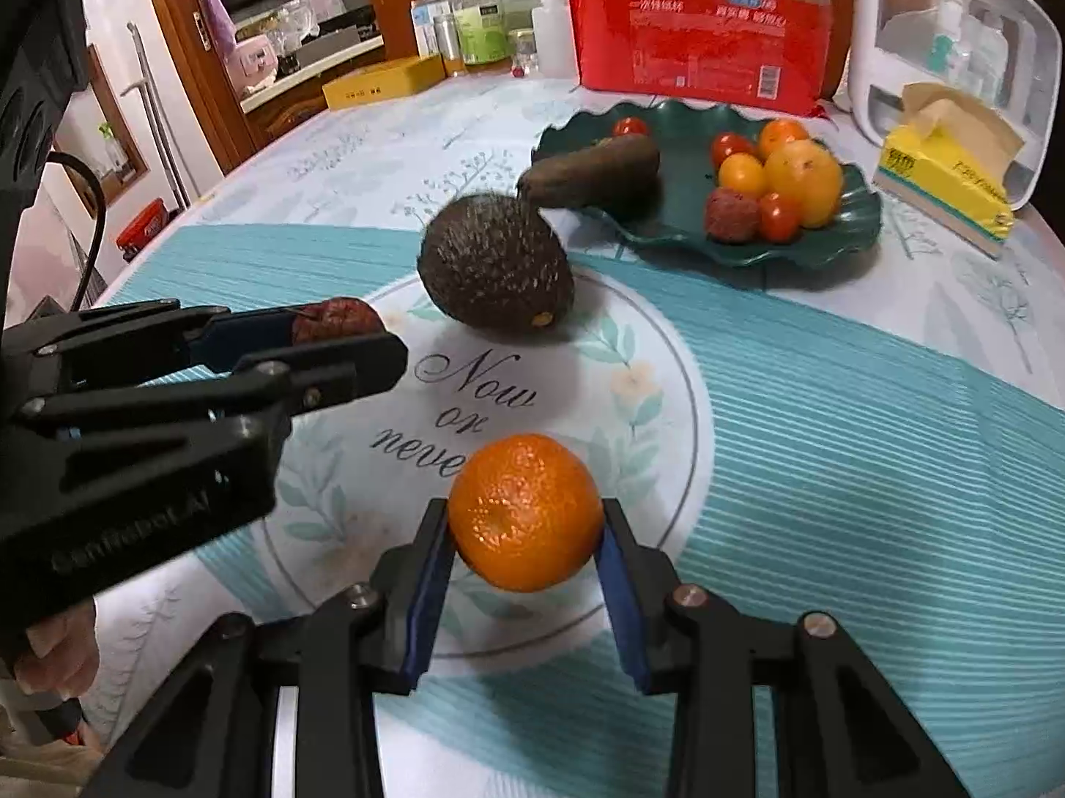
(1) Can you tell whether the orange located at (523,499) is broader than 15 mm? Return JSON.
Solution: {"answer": true}
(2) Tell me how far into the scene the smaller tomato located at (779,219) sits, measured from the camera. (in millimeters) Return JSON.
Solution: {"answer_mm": 203}
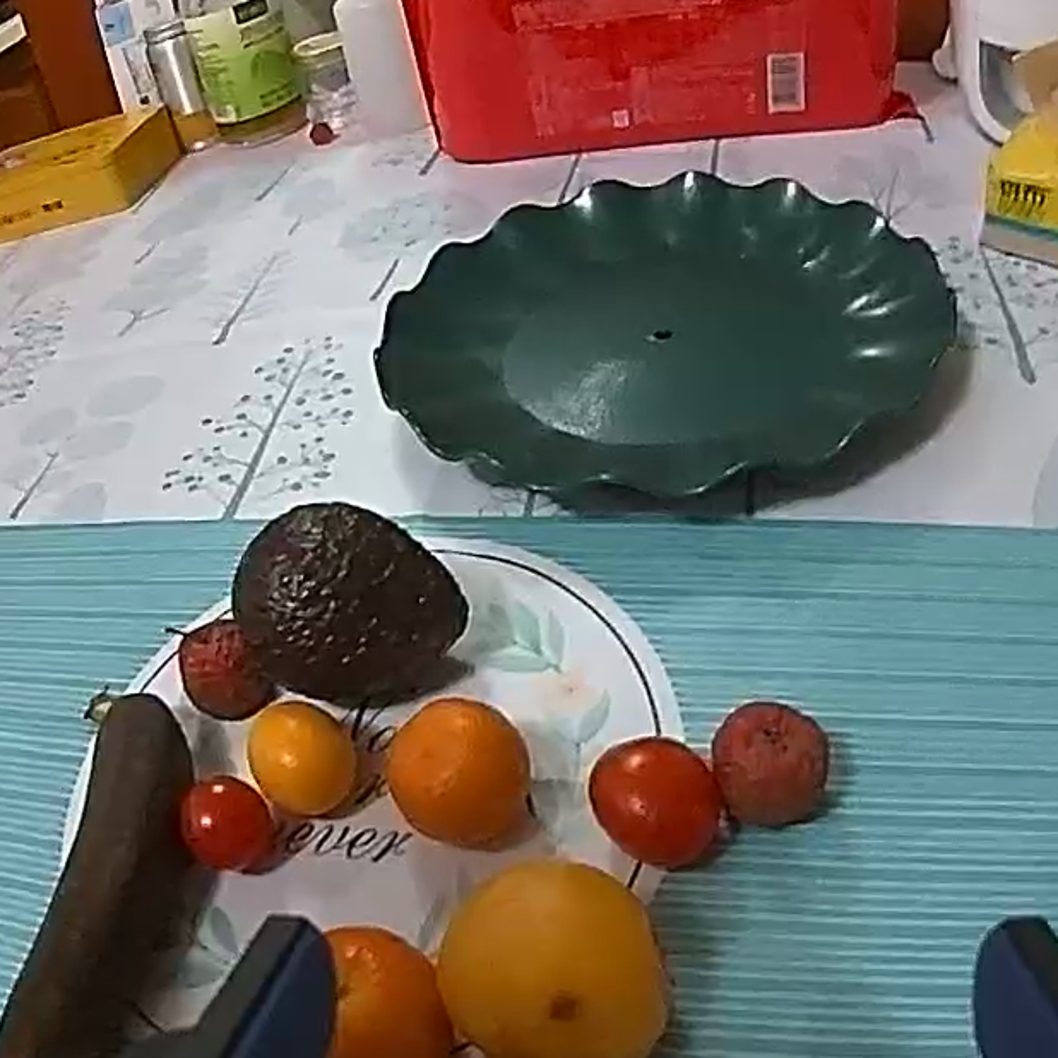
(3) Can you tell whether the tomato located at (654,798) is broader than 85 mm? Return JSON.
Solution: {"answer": false}
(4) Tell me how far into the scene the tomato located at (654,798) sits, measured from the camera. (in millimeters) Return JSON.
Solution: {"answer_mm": 266}
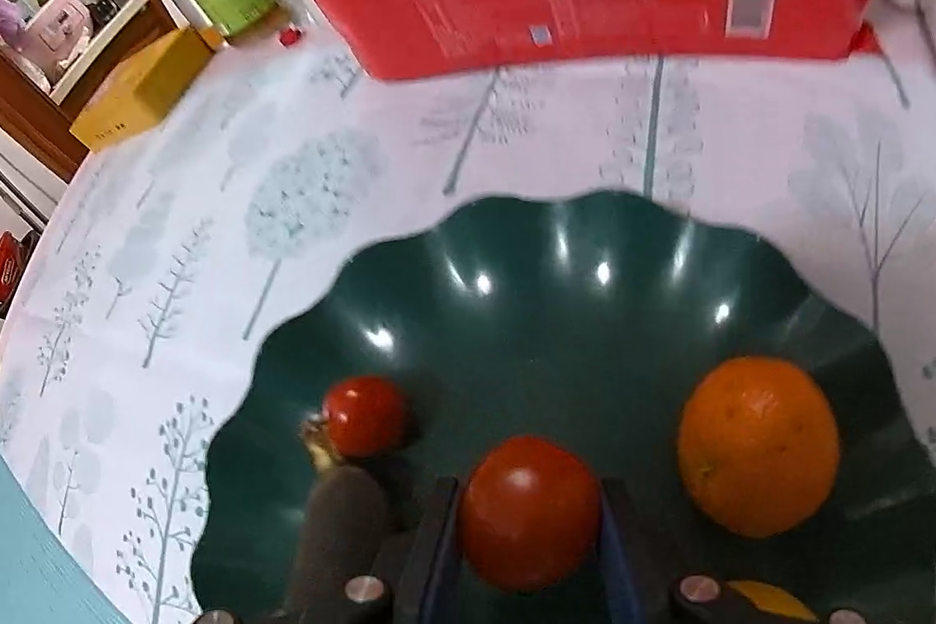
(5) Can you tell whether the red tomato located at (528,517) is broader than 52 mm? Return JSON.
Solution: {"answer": false}
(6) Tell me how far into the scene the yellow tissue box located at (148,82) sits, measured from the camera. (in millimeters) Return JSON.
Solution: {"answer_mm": 305}
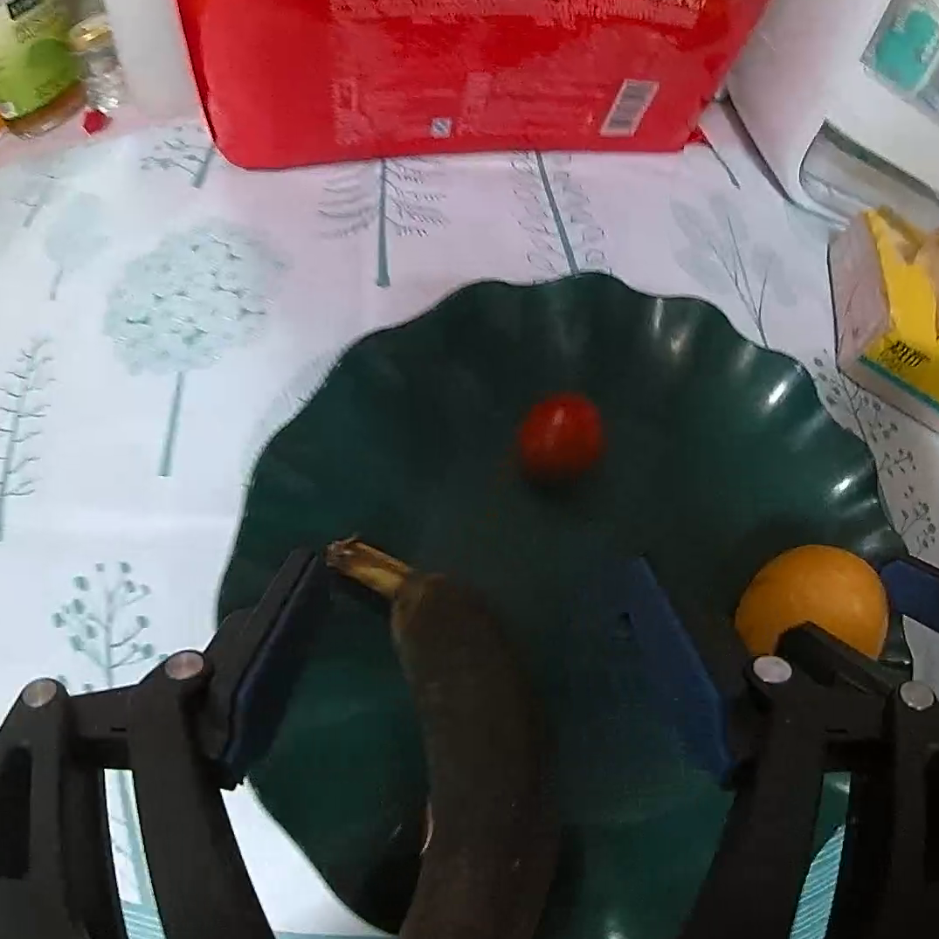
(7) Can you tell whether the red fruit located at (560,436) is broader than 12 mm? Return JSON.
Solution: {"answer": true}
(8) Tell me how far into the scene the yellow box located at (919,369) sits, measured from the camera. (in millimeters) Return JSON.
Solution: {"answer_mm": 197}
